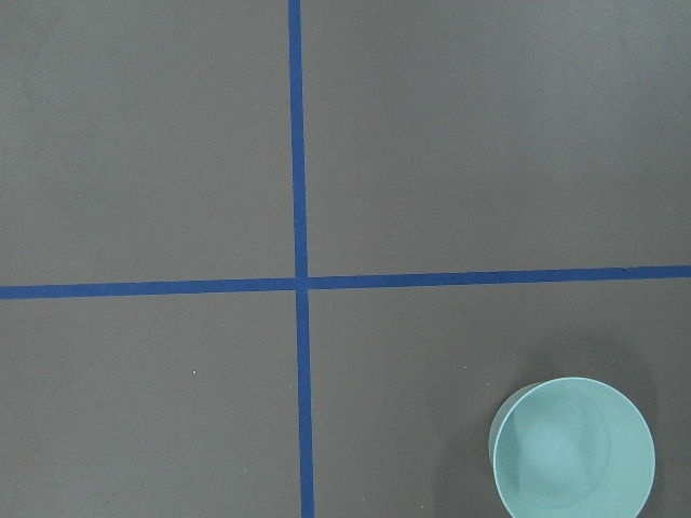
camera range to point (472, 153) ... 419mm
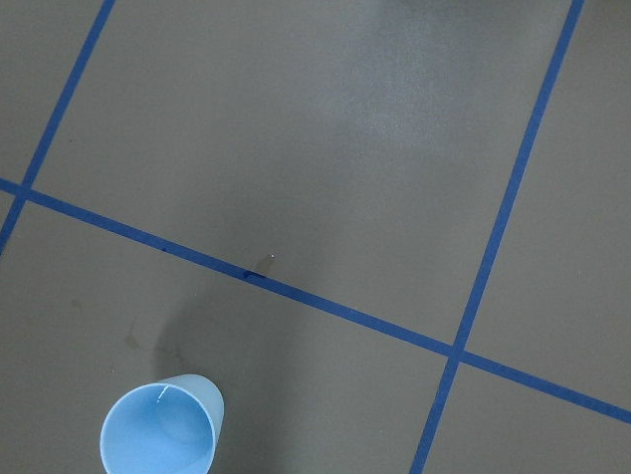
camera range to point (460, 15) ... 413mm
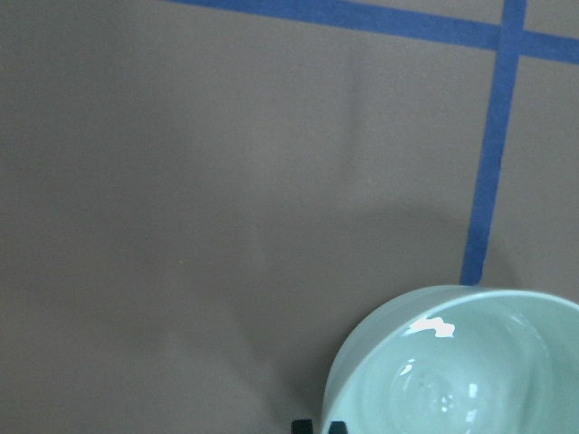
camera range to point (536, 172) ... 176mm
